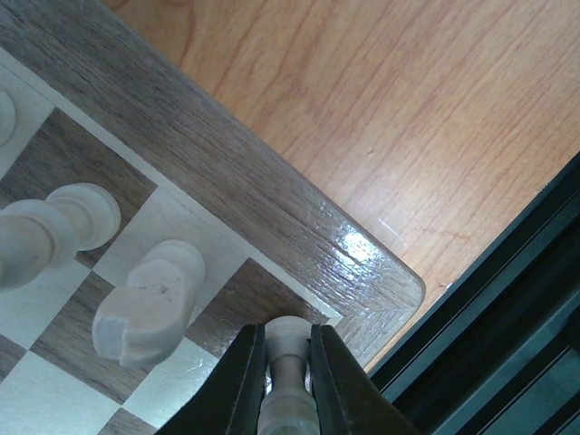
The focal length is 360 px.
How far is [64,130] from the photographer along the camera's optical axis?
0.087m

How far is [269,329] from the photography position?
0.097 metres

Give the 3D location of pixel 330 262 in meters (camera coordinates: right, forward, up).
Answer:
(0.012, 0.101, -0.012)

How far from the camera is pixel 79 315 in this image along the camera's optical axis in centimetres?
9.7

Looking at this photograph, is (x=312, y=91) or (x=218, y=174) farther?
(x=312, y=91)

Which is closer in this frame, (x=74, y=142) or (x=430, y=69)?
(x=74, y=142)

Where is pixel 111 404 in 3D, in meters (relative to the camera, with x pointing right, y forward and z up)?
(-0.052, 0.104, -0.055)

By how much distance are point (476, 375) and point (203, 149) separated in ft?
0.477

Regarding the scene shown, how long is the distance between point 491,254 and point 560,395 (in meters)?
0.065

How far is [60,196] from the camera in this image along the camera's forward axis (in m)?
0.082

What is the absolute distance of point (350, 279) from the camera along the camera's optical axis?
0.103m

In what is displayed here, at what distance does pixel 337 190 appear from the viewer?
0.402ft

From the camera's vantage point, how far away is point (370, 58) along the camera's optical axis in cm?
11.4

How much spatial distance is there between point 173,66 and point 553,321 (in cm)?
16.6

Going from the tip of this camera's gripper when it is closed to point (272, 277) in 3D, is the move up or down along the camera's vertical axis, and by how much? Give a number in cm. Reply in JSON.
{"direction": "up", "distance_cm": 1.8}

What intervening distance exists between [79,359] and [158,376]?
22 millimetres

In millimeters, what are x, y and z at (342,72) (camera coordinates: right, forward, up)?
(18, 114, 48)

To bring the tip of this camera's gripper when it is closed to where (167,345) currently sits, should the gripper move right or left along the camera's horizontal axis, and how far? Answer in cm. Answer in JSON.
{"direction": "left", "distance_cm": 2.2}

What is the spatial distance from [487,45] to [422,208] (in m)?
0.058

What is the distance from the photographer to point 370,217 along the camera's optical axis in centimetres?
12.6

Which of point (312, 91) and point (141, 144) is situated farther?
point (312, 91)

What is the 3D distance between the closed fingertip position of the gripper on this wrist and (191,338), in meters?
0.029

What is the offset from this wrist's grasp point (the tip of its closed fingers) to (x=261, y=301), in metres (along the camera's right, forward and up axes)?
(-0.008, 0.007, 0.011)

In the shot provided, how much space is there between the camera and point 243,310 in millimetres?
102

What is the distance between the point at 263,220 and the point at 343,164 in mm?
40
